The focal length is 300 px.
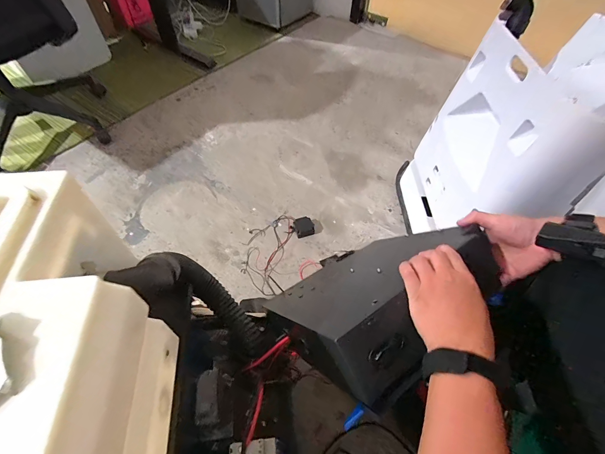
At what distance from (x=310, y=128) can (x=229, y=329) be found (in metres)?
1.01

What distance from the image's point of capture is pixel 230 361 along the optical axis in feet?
1.67

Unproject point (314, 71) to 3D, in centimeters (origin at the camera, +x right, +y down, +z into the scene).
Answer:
(6.9, -91.0, 176.2)

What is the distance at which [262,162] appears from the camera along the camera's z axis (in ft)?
3.94

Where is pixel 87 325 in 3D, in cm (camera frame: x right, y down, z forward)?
(-15.4, 7.1, 21.6)

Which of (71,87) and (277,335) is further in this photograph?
(71,87)

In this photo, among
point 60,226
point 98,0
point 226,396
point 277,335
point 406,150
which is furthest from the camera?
point 98,0

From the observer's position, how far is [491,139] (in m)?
0.66

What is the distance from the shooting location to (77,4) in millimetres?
1481

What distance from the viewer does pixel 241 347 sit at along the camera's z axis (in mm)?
523

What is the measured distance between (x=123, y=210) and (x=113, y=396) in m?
0.96

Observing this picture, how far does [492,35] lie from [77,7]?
1864 millimetres

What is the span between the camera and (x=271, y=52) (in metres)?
1.68

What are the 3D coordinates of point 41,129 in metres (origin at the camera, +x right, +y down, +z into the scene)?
(-1.112, -0.413, 1.283)

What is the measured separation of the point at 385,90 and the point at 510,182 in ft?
3.86

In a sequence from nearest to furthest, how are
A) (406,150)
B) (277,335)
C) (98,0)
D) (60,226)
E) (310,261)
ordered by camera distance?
1. (60,226)
2. (277,335)
3. (310,261)
4. (406,150)
5. (98,0)

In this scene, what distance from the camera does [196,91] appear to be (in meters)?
1.46

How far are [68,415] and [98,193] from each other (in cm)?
108.1

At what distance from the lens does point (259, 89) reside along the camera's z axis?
164.3 cm

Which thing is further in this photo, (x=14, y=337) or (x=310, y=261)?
(x=310, y=261)

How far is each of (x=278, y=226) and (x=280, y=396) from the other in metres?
0.55

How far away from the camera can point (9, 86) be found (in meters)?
1.10

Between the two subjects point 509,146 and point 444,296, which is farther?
point 509,146
